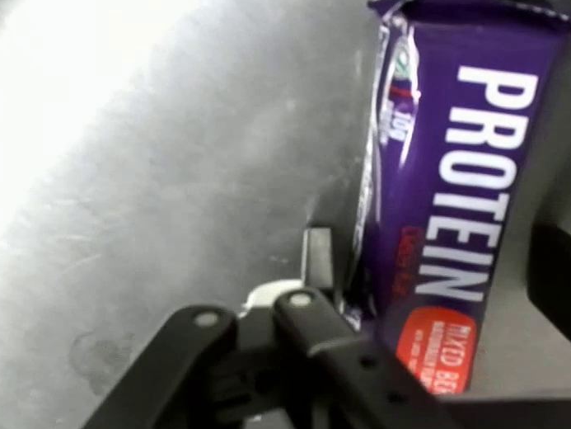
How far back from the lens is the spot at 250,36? I'd say 146 millimetres.
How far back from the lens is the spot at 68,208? I'd say 170 millimetres.
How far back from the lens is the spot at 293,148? I'd say 157 millimetres.
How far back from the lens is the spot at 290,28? I'd say 144 millimetres.
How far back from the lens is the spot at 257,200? I'd say 164 millimetres.
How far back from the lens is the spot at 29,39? I'd say 152 millimetres.
